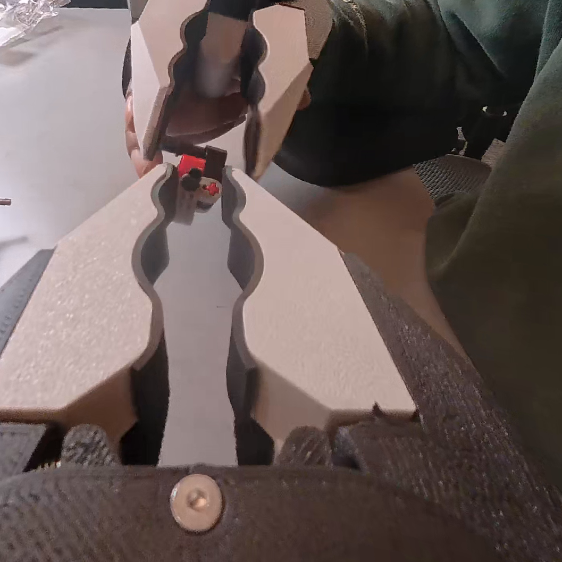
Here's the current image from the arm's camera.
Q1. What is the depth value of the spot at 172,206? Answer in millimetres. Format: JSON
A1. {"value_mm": 124}

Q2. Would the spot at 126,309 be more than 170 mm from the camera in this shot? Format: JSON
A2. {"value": false}

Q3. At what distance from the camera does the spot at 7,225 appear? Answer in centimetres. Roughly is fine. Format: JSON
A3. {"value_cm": 26}

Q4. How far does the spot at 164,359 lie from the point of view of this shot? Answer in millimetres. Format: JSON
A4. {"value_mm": 204}

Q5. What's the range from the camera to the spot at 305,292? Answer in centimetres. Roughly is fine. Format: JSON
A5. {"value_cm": 9}

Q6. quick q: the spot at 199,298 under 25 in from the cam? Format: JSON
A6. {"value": true}

